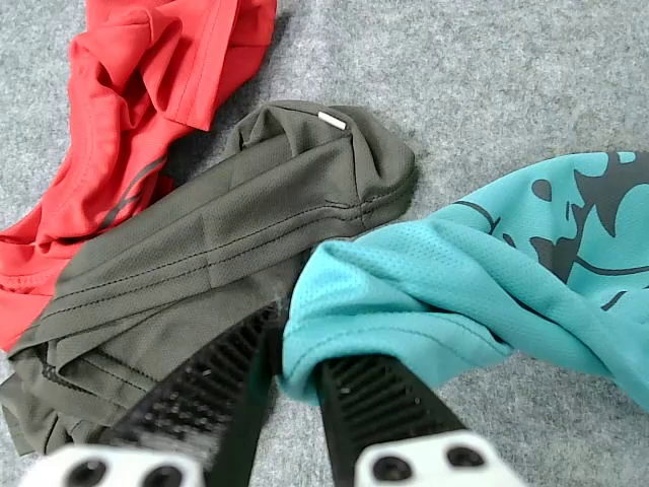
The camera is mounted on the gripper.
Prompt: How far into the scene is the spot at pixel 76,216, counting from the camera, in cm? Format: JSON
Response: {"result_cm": 23.3}

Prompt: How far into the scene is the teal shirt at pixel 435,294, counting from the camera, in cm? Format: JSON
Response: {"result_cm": 12.2}

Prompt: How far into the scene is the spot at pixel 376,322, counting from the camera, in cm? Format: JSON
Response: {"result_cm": 11.4}

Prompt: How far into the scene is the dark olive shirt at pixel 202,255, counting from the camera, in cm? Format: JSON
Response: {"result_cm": 21.8}

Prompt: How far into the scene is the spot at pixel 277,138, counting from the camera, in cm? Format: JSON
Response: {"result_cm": 23.6}

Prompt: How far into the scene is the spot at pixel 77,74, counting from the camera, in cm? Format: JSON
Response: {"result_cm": 23.3}

